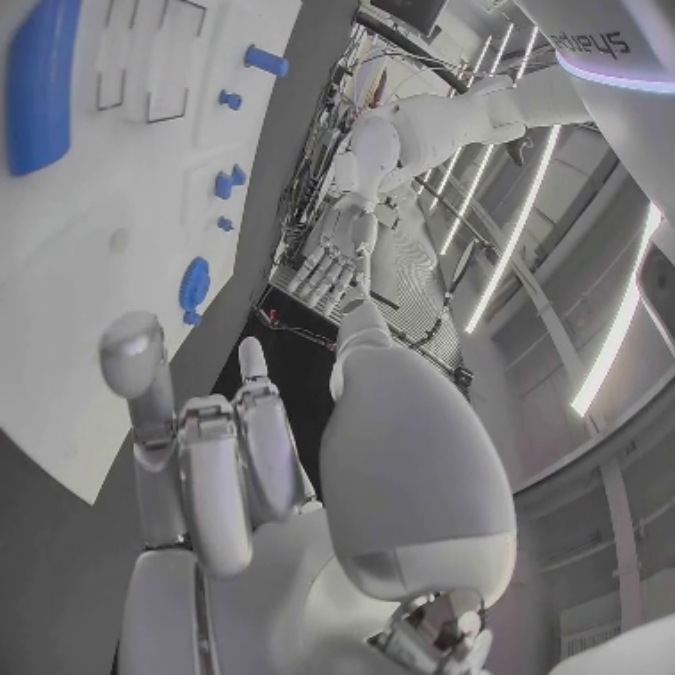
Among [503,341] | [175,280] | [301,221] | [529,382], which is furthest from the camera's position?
[503,341]

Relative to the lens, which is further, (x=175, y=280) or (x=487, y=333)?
(x=487, y=333)

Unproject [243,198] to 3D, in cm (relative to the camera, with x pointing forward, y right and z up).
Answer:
(36.1, -15.4, 18.9)

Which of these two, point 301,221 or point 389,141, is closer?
point 389,141

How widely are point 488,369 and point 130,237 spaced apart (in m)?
2.949

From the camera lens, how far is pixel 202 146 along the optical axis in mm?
191

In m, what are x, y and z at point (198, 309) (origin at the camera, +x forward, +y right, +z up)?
(0.358, -0.229, 0.042)

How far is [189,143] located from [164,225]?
0.066 metres

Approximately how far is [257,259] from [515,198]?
4046mm

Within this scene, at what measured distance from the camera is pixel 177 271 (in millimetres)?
244

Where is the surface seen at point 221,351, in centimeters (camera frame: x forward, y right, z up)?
(63.5, -32.9, -2.8)

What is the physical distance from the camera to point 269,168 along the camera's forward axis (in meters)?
0.438

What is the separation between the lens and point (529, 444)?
5.986 feet

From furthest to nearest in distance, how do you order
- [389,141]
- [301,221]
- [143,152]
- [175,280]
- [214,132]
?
[301,221] → [389,141] → [175,280] → [214,132] → [143,152]

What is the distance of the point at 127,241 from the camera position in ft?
0.465

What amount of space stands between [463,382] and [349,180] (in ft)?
3.675

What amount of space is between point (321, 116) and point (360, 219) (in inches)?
16.07

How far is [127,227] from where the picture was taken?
0.137 m

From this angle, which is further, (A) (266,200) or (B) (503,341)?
(B) (503,341)

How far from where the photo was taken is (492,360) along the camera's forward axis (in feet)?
8.296

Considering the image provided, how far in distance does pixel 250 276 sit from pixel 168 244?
46.5 centimetres

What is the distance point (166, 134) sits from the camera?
5.49 inches

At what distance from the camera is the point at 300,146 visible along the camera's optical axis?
1.915ft
